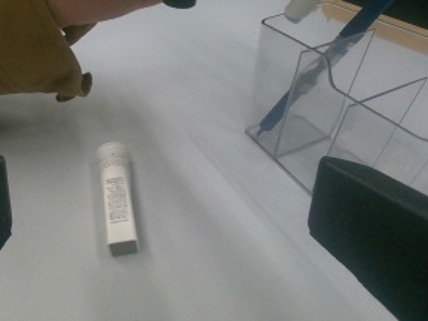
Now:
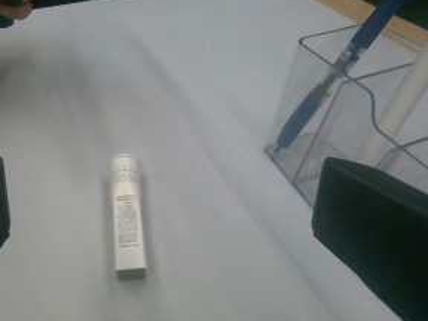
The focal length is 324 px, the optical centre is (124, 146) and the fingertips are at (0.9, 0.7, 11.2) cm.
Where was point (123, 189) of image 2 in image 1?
[112, 172]
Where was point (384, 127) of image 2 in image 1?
[339, 85]
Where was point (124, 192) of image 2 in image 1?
[113, 175]
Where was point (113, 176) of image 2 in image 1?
[102, 162]
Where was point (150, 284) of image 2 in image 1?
[142, 257]
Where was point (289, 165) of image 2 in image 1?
[270, 143]
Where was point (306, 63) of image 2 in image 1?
[273, 43]
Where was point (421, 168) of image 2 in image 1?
[386, 124]
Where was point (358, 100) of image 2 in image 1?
[318, 66]
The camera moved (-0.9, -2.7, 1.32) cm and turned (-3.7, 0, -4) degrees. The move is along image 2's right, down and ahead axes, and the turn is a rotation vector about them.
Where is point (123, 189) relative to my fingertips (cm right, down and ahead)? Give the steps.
In image 1: (112, 172)
Lens distortion: small
With the camera's turn undone = (112, 172) rotated by (3.7, 0, 4) degrees = (111, 150)
Disparity in y = 150 - 189 = -39 px
Pixels from centre = 150 - 146 = 4 px
Depth = (focal length × move down - pixels from centre × move ahead) / disparity = (324 × (-2.7) - 4 × 1.32) / (-39) = (-874.8 - 5.28) / (-39) = -880.08 / (-39) = 22.6 cm
Right of the camera = (x - centre x) × depth / focal length = (123 - 124) × 22.6 / 324 = -0.1 cm
Down from the camera = (y - centre y) × depth / focal length = (189 - 146) × 22.6 / 324 = 3.0 cm
Offset = (right, down, depth) - fingertips = (-0.1, 3.0, 22.6) - (0.9, 0.7, 11.2) = (-1.0, 2.3, 11.4) cm
Would the fingertips close on that exact spot? no
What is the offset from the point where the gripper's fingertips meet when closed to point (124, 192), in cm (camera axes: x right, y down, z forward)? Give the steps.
In image 1: (113, 175)
Lens distortion: small
With the camera's turn undone = (113, 175) rotated by (3.7, 0, 4) degrees = (112, 153)
Disparity in y = 153 - 192 = -39 px
Pixels from centre = 153 - 146 = 7 px
Depth = (focal length × move down - pixels from centre × move ahead) / disparity = (324 × (-2.7) - 7 × 1.32) / (-39) = (-874.8 - 9.24) / (-39) = -884.04 / (-39) = 22.7 cm
Right of the camera = (x - centre x) × depth / focal length = (124 - 124) × 22.7 / 324 = 0.0 cm
Down from the camera = (y - centre y) × depth / focal length = (192 - 146) × 22.7 / 324 = 3.2 cm
Offset = (right, down, depth) - fingertips = (0.0, 3.2, 22.7) - (0.9, 0.7, 11.2) = (-0.9, 2.5, 11.5) cm
Would the fingertips close on that exact spot? no
